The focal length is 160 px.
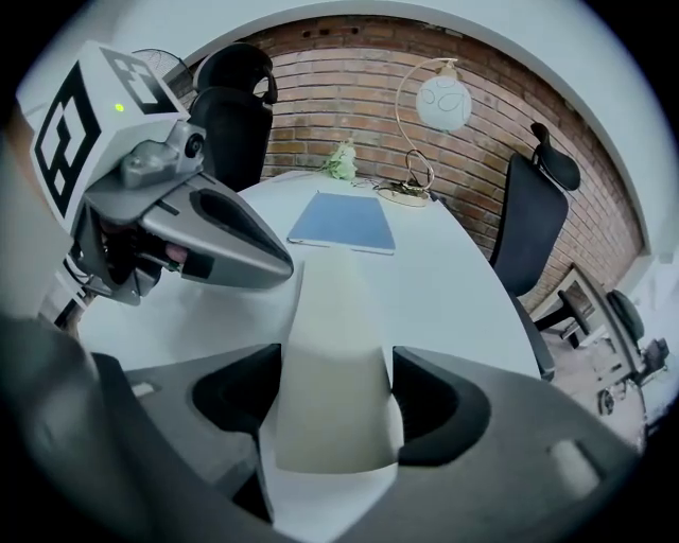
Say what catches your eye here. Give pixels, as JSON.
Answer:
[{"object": "case", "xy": [334, 340]}]

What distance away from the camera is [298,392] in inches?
2.72

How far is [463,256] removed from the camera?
233mm

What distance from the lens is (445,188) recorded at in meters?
0.56

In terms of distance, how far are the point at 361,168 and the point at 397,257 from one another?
0.57m

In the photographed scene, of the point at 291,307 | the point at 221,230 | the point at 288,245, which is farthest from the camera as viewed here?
the point at 288,245

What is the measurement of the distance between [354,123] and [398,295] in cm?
68.2

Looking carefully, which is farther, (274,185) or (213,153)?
(274,185)

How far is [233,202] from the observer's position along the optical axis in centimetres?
11.2

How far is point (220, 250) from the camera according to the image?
0.08 meters

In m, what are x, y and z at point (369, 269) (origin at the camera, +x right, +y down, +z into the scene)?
(0.039, 0.001, 0.186)

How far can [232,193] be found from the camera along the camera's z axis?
12.0cm

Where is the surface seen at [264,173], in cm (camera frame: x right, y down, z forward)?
(-36.9, -49.2, 71.5)

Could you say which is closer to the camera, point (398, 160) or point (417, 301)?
point (417, 301)

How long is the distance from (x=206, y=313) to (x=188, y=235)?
0.10 m

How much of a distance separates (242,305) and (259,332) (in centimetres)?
3.4

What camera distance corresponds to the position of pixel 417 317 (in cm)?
14.1

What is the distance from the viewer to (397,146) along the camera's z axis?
0.51 metres
